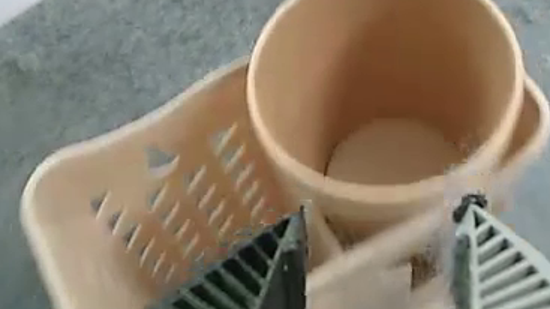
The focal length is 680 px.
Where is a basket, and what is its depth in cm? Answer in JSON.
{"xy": [132, 209], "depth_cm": 23.8}
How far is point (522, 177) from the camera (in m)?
0.354
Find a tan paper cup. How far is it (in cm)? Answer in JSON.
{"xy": [385, 75], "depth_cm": 23.9}
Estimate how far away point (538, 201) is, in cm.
34.6
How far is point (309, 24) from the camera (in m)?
0.207
